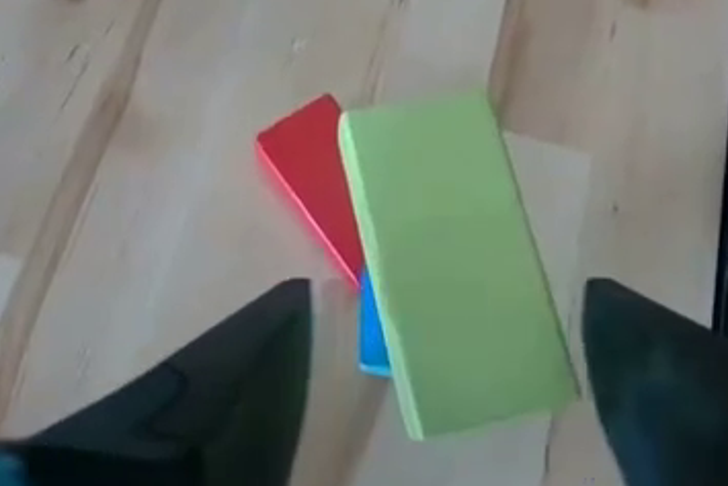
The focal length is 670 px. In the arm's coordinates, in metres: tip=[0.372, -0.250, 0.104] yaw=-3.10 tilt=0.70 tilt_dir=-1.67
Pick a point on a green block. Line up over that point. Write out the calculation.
Green block: at (450, 265)
Spot straight below the gripper: (448, 317)
Error right in the picture ≈ 0.000 m
Error up in the picture ≈ 0.009 m
Picture right, in the arm's axes = (cos(yaw), sin(yaw)) = (cos(-3.10), sin(-3.10)) = (-0.999, -0.042)
Picture up, in the arm's axes = (-sin(yaw), cos(yaw)) = (0.042, -0.999)
Move = error right * picture right + error up * picture up = 0.000 * (-0.999, -0.042) + 0.009 * (0.042, -0.999) = (0.000, -0.009) m
Goal = tip + move = (0.372, -0.250) + (0.000, -0.009) = (0.372, -0.259) m
Length of the move = sqrt(0.000^2 + (-0.009)^2) = 0.009 m
Lined up to begin with (within 0.02 m)? 0.009 < 0.02, so yes
